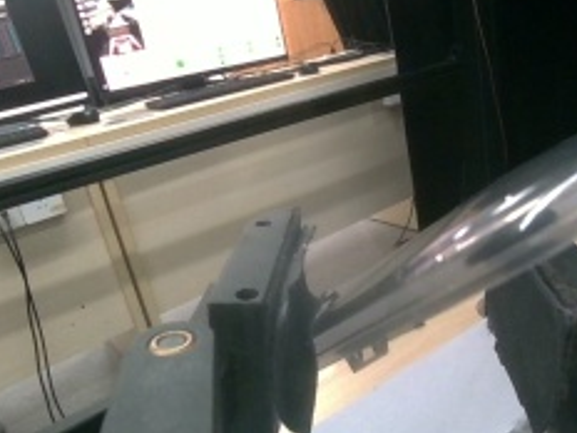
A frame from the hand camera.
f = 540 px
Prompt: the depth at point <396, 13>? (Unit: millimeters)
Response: Roughly 1220 mm.

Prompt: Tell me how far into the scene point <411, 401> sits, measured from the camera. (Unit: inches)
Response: 12.2 in, roughly.

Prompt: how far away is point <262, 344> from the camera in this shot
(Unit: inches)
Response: Close to 3.0 in.

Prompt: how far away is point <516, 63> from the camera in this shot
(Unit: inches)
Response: It's 52.1 in away.

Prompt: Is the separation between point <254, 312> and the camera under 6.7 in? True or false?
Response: True

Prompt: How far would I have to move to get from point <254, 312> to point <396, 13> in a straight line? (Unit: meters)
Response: That's roughly 1.266 m.

